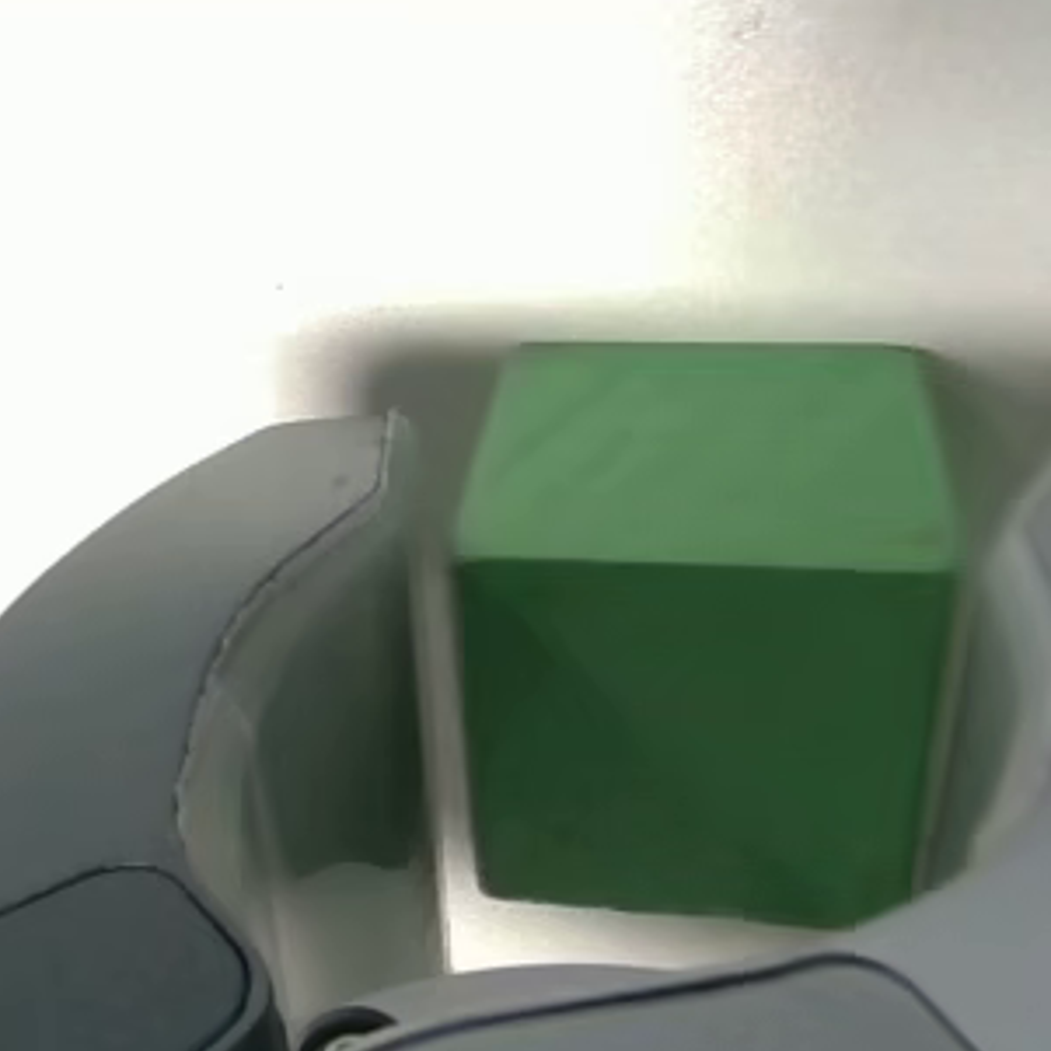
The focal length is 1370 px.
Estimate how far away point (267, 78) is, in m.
0.132
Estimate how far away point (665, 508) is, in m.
0.112
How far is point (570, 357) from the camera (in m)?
0.136
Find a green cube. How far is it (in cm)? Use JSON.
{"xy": [707, 535], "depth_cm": 10.8}
